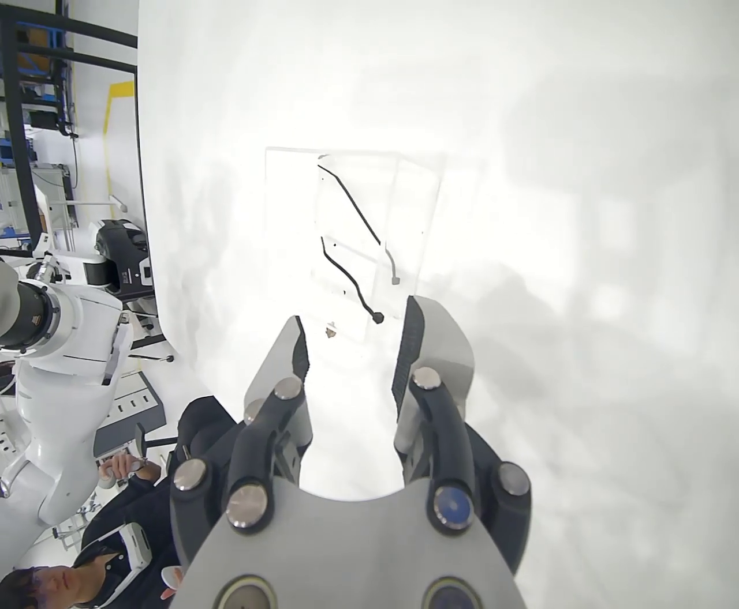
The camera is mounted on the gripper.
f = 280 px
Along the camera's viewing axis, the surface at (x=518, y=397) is 0.146 meters out.
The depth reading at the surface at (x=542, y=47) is 0.105 meters.
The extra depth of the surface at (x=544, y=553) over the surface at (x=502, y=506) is 0.093 meters.
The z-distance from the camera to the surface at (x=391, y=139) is 0.157 meters.
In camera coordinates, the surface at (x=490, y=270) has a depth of 0.141 meters.
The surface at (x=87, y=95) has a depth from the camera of 2.481 meters.
